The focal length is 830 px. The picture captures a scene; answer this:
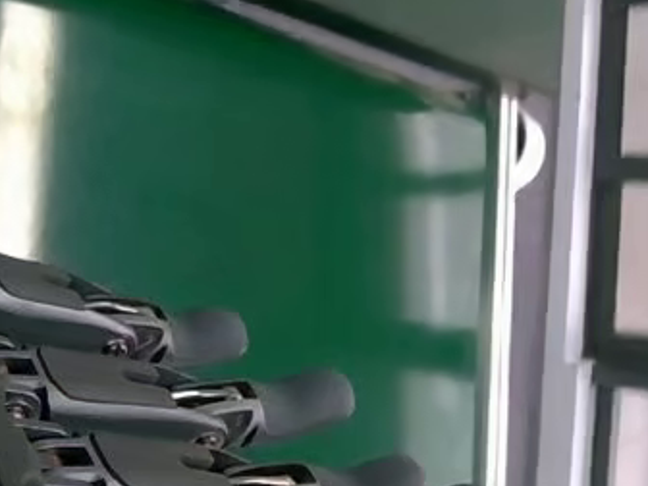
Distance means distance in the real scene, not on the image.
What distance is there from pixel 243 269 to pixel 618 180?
2.365 meters

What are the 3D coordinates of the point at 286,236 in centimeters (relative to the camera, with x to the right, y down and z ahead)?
(-2.4, -0.4, 53.5)

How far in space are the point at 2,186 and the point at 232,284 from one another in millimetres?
157

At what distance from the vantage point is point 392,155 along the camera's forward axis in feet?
2.022

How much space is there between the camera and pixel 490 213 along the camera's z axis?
2.345 feet

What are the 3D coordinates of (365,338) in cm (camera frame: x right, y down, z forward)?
(3.0, 6.8, 59.8)

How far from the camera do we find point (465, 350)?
27.32 inches

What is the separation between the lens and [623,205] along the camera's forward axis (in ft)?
8.635

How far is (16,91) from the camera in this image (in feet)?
1.274

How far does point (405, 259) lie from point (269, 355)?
15.5 centimetres

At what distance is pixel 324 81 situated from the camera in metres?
0.557

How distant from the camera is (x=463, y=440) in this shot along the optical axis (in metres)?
0.692

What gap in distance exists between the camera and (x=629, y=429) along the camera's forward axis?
2.705m

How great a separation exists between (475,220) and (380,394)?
0.178 m

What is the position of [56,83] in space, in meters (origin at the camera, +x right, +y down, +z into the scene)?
(-0.131, -0.078, 0.404)

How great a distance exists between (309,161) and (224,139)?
0.248 feet

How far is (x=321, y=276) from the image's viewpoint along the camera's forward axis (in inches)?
22.11
